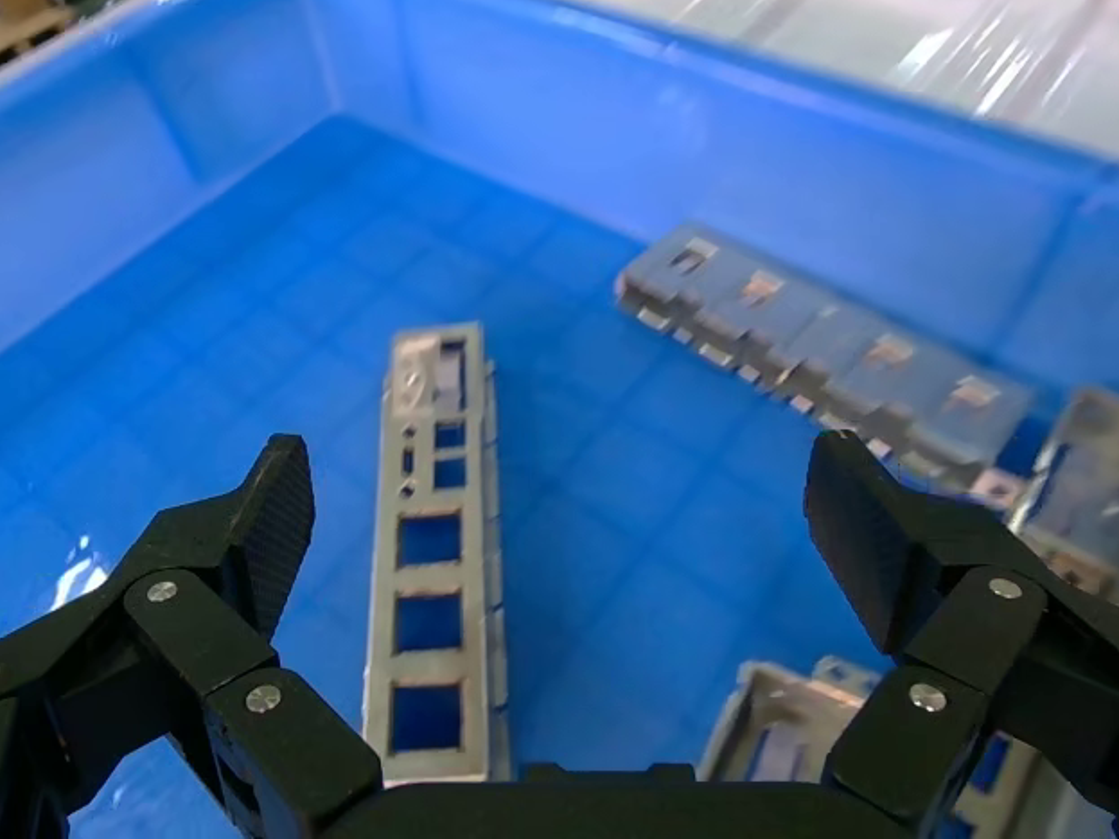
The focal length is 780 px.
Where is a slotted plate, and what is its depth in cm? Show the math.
Position in the image: (827, 351)
Endpoints: (643, 253), (1002, 447)
Size in the image = sqrt((1002 - 643)**2 + (447 - 253)**2) = 408 px
True size ~ 11.8 cm
Distance = focal length * true size / size in the image = 780 * 11.8 / 408 = 22.6 cm
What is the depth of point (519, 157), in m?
0.295
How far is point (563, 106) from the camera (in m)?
0.267
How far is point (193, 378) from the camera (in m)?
0.264
